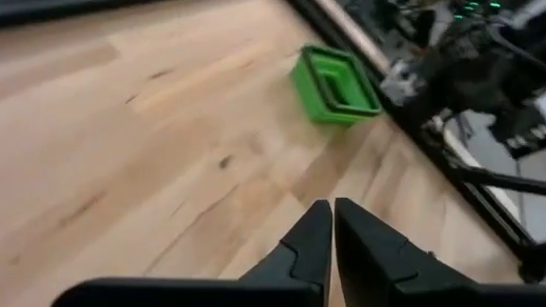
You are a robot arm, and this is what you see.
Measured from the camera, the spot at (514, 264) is 61.6cm away.
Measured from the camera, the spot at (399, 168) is 54.6cm away.
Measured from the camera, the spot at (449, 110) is 58.9cm away.
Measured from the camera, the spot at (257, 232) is 33.2cm away.
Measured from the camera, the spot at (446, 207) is 57.2cm away.
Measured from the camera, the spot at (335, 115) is 46.4cm away.
